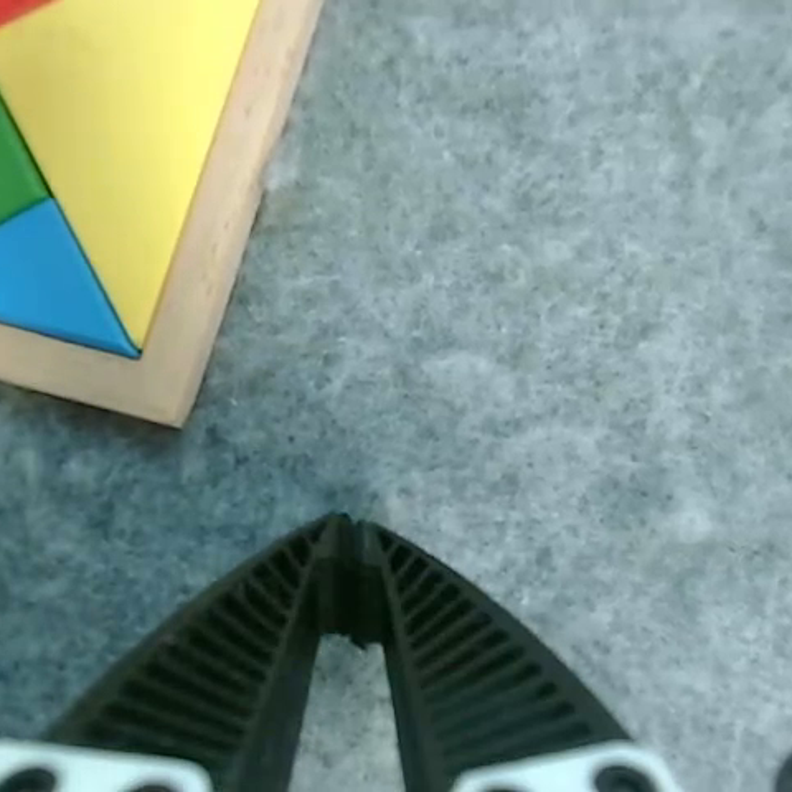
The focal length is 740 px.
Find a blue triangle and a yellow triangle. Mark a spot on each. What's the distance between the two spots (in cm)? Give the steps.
Blue triangle: at (23, 273), depth ≈ 12.9 cm
Yellow triangle: at (114, 86), depth ≈ 13.5 cm
Offset in the image plane ≈ 3.7 cm
Depth offset = 13.5 - 12.9 = 0.6 cm
Distance = √(offset in the image plane² + depth offset²) = √(3.7² + 0.6²) = 3.7 cm
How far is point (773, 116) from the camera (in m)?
0.15
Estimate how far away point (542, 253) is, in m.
0.14
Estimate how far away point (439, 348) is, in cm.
13.8
